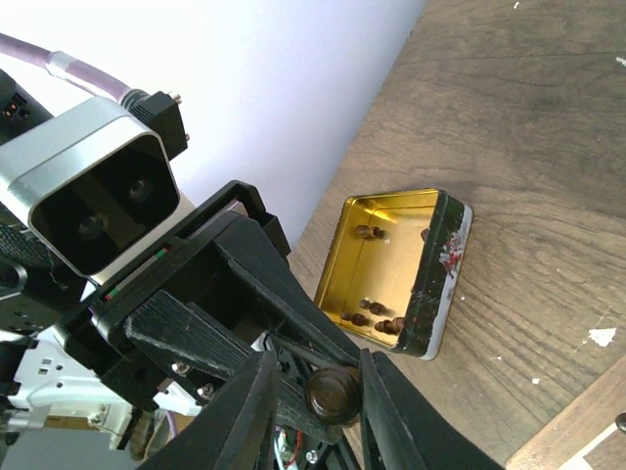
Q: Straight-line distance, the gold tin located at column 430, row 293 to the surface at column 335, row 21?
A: ~528 mm.
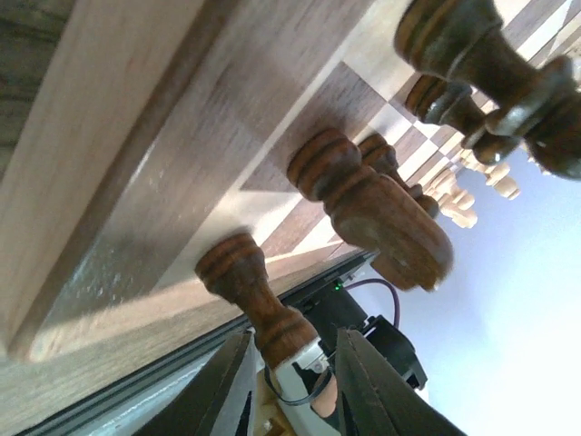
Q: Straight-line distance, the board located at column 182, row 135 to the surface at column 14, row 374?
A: ~128 mm.
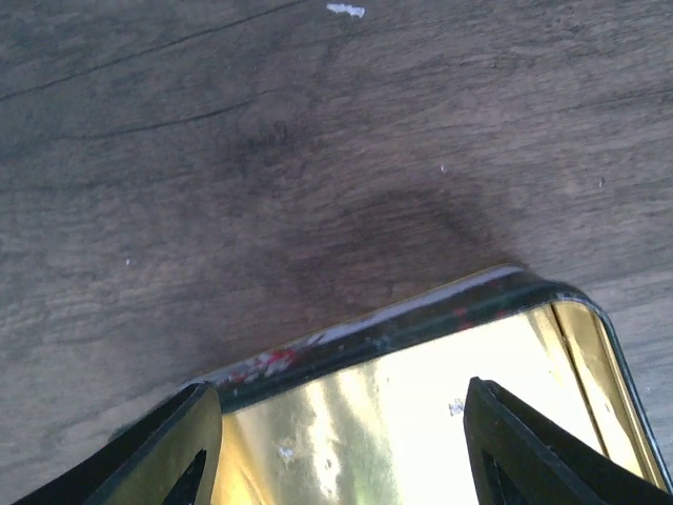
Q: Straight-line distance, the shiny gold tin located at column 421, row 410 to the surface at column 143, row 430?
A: ~130 mm.
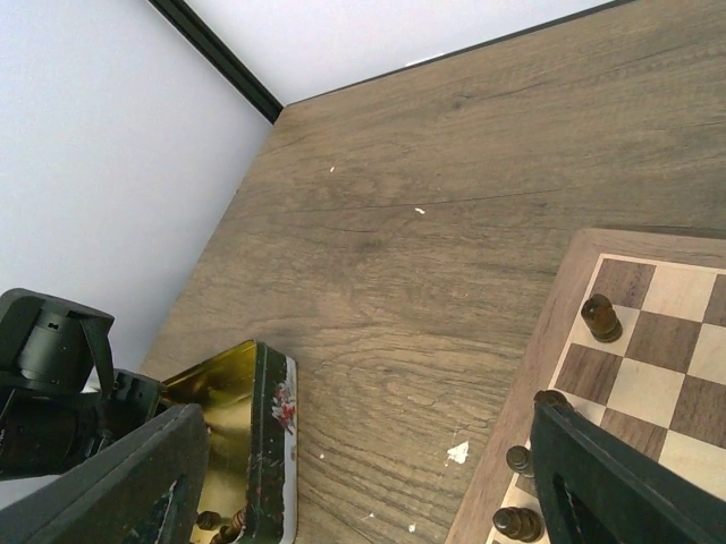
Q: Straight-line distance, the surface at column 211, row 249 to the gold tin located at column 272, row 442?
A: ~386 mm.
